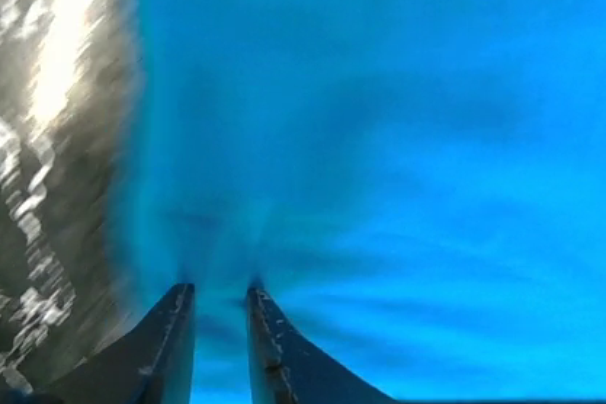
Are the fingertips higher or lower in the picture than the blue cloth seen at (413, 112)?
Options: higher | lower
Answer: lower
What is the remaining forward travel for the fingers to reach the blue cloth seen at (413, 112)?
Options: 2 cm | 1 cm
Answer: 2 cm
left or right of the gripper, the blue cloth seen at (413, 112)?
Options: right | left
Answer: right
